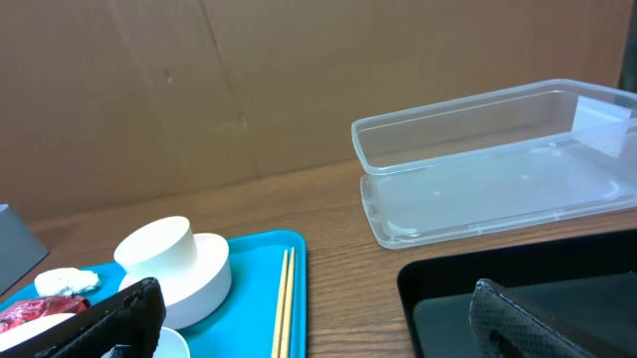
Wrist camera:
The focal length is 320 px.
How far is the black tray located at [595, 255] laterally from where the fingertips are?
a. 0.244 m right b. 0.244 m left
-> a. 0.244 m right
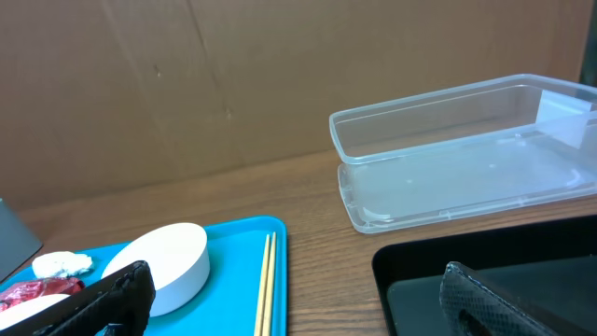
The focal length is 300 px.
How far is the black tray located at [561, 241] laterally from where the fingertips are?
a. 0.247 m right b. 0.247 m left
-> a. 0.247 m right
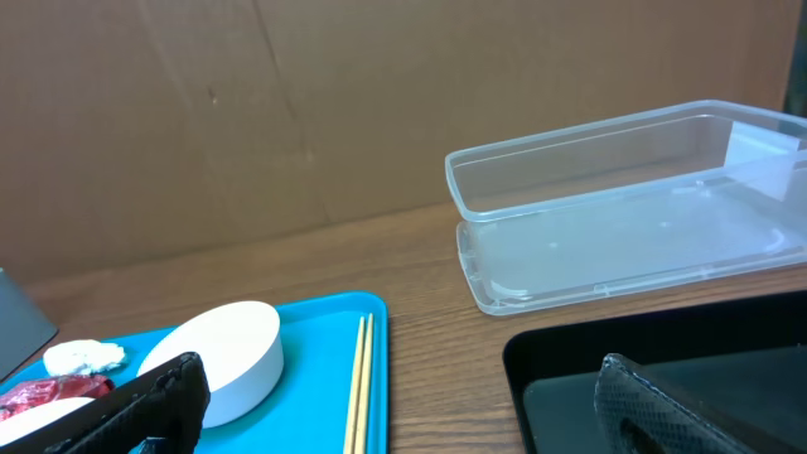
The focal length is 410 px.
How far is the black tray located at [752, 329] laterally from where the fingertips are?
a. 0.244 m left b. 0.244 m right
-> b. 0.244 m right
